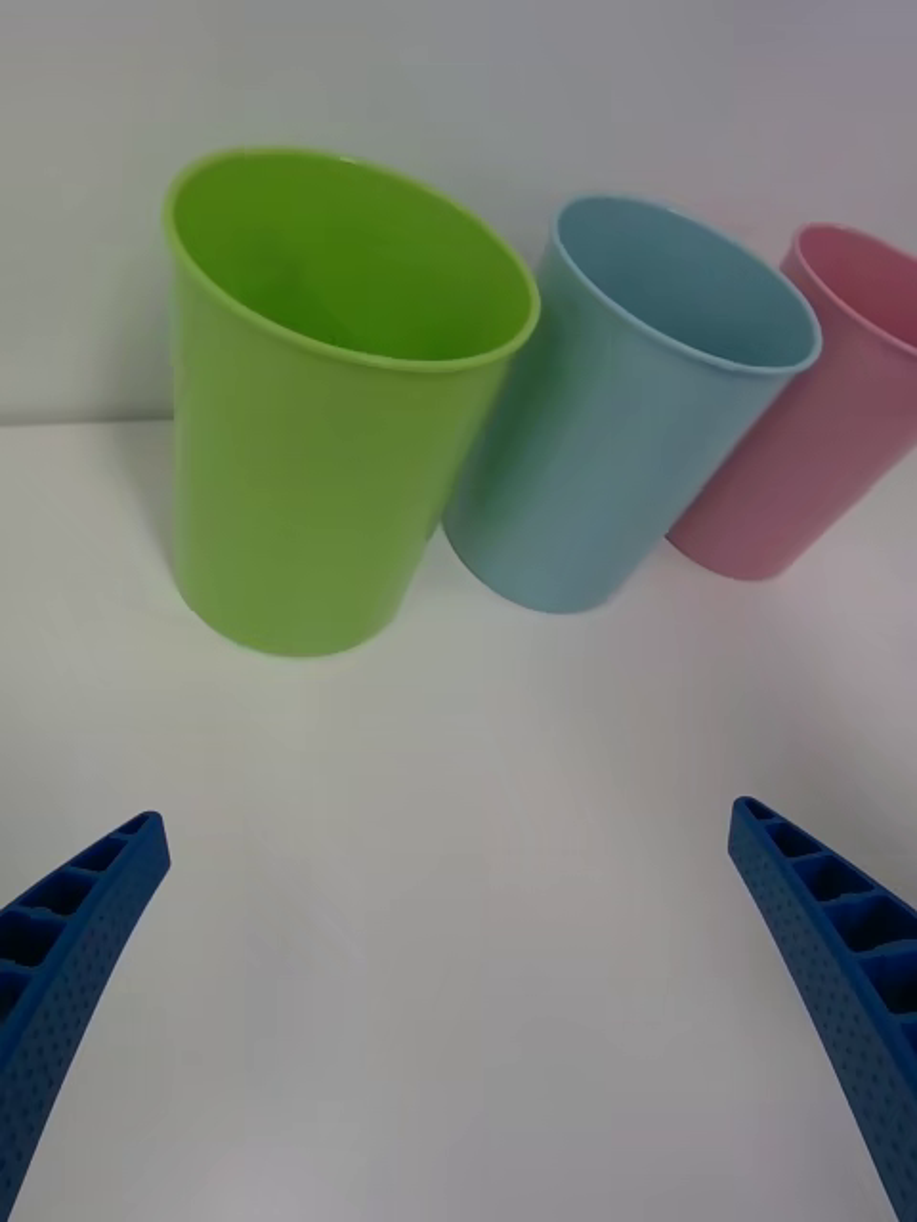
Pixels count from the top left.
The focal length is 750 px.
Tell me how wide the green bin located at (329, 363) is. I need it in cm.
approximately 14 centimeters
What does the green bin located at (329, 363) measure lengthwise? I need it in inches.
approximately 10 inches
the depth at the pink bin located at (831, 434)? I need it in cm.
approximately 50 centimeters
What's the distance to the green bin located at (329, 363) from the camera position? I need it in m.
approximately 0.28 meters
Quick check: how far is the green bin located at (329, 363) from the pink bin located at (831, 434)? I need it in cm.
approximately 37 centimeters
